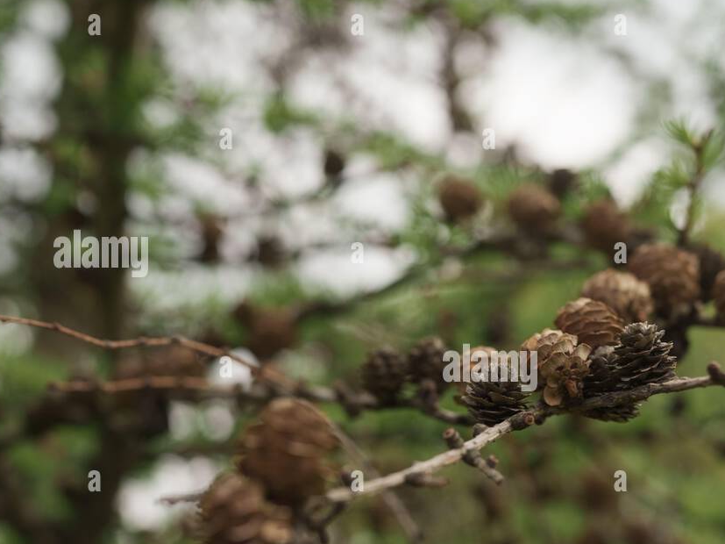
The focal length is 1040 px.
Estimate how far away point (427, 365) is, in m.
0.341
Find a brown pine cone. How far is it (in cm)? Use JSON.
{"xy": [287, 449], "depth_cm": 26.4}
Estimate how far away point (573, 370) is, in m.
0.282
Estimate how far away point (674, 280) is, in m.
0.342
